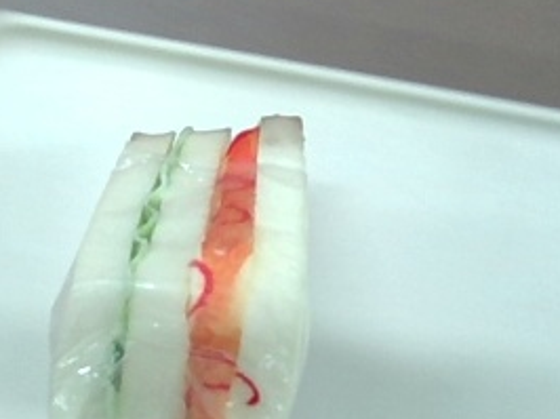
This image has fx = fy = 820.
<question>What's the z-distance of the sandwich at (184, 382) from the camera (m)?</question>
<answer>0.139</answer>
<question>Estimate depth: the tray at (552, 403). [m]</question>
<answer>0.295</answer>
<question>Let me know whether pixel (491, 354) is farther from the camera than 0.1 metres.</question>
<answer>Yes.</answer>
